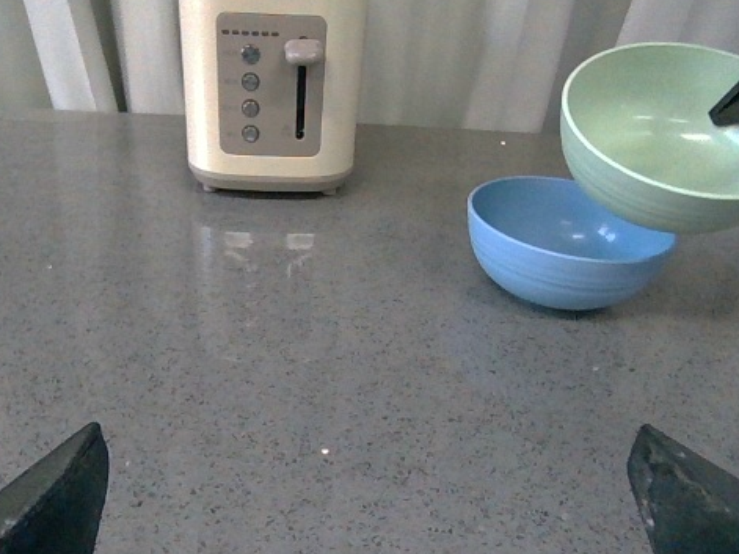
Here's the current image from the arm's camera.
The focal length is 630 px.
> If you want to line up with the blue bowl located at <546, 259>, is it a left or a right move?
Right
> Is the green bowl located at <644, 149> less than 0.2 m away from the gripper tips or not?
No
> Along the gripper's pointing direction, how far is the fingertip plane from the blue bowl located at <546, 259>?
About 0.260 m
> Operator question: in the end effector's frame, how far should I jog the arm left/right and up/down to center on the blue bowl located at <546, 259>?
Right by 0.136 m, then down by 0.087 m
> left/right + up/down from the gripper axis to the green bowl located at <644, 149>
Right by 0.212 m, then down by 0.039 m
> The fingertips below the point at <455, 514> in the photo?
No
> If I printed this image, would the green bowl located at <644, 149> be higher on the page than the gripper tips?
Yes
